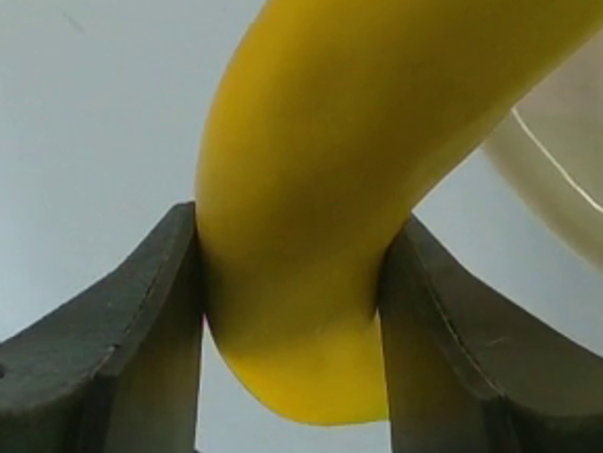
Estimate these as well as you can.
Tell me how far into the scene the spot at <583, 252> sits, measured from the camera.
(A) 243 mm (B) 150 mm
A
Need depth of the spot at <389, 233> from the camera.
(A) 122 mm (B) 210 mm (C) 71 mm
A
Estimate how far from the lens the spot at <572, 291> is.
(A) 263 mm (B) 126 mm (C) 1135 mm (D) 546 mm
A
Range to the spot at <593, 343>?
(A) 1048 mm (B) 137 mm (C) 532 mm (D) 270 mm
D
